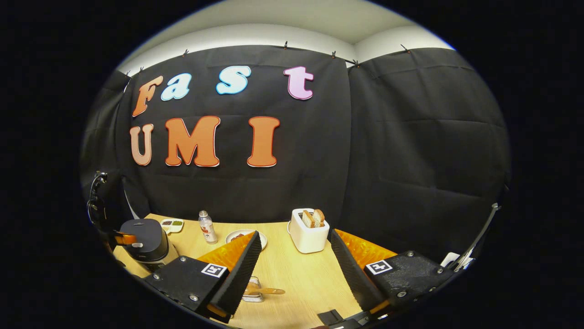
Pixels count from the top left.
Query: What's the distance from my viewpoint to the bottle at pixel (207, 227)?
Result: About 51.7 cm
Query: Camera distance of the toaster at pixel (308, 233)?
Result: About 50.7 cm
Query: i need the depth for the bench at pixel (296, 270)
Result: About 42.3 cm
